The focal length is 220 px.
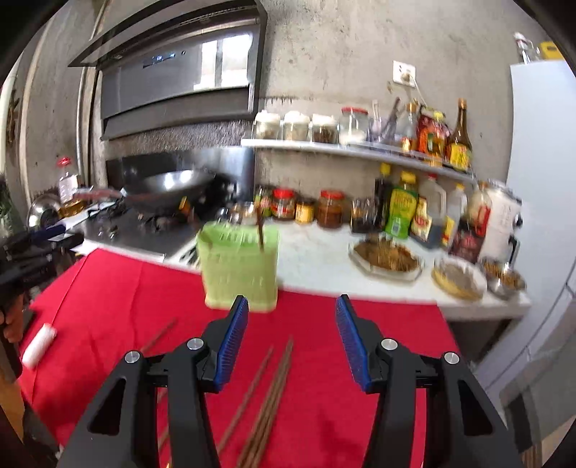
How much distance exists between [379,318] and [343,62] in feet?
2.675

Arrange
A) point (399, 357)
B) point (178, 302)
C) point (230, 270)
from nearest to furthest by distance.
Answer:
point (399, 357), point (230, 270), point (178, 302)

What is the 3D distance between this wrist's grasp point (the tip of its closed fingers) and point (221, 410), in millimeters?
227

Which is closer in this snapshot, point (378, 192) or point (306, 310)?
point (306, 310)

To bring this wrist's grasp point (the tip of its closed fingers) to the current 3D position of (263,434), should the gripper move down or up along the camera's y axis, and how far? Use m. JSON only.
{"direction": "down", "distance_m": 0.199}

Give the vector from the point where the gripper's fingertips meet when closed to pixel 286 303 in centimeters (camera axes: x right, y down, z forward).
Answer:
(-0.9, 7.8, 30.5)

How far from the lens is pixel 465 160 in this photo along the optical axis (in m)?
0.531

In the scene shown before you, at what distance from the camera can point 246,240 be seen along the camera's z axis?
1.394 ft

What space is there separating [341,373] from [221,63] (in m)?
0.964

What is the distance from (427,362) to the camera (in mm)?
67

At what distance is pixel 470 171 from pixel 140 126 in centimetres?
136.3

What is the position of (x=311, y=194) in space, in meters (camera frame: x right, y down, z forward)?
(0.080, -0.199, 0.825)

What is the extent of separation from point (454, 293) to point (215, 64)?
1066 mm

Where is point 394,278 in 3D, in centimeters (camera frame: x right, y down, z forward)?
(26.3, 8.0, 51.7)

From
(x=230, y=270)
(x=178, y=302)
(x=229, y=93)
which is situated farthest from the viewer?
(x=229, y=93)

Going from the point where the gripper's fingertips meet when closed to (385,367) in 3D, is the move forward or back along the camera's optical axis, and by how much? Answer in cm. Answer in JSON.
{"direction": "back", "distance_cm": 6.3}

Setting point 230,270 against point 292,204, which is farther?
point 292,204

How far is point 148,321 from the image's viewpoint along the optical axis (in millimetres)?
344

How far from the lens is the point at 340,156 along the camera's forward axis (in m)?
0.740

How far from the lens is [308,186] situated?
2.668 feet

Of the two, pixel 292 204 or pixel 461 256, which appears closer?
pixel 461 256

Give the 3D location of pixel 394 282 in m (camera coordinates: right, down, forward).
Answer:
(0.264, 0.092, 0.519)

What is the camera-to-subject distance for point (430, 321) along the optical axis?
0.387 metres

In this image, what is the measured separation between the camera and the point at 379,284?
50.8cm

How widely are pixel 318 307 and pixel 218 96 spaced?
792 mm

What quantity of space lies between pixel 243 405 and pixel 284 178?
74.6 centimetres

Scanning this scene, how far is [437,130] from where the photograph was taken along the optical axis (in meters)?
0.550
